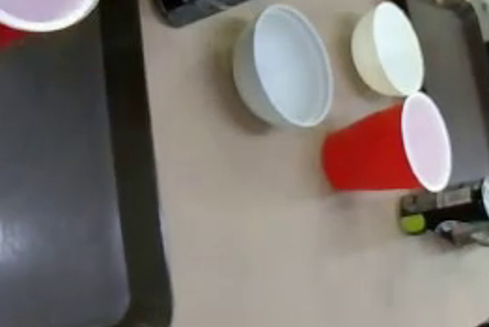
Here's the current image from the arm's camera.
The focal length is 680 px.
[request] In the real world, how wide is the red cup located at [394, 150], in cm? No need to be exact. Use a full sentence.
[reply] The red cup located at [394, 150] is approximately 8 cm in width.
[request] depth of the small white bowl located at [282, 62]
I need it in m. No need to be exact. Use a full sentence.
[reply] Measured from the camera, the small white bowl located at [282, 62] is 0.63 m away.
